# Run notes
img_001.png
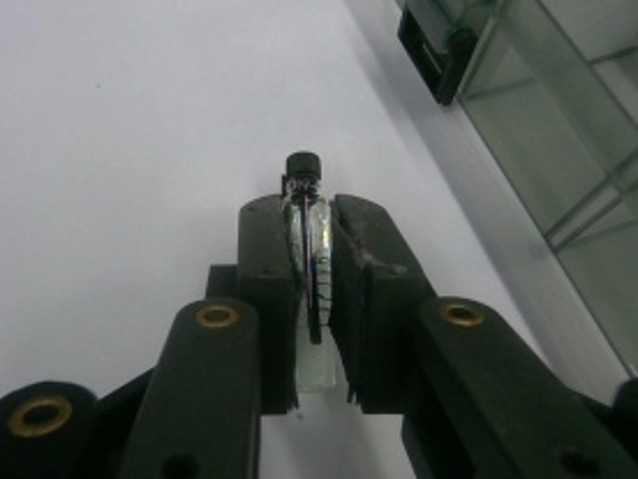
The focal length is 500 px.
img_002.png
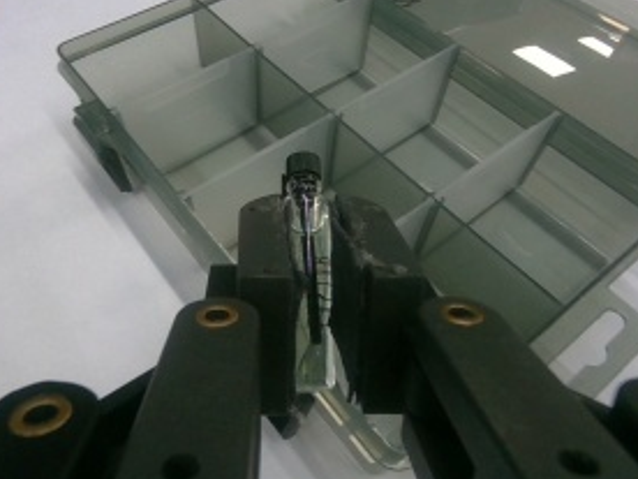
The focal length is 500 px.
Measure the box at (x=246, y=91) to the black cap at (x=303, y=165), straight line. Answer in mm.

109

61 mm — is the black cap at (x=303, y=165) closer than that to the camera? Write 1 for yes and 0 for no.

0

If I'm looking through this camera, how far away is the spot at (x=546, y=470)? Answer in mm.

51

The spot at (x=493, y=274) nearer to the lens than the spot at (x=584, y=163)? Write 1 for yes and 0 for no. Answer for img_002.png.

1

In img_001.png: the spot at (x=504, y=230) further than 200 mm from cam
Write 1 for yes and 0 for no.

0

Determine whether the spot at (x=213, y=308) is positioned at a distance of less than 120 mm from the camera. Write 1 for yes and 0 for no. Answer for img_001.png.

1

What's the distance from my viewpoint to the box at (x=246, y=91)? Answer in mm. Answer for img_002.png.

211

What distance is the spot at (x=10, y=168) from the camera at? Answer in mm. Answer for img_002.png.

211

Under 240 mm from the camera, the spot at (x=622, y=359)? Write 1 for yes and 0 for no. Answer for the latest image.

1

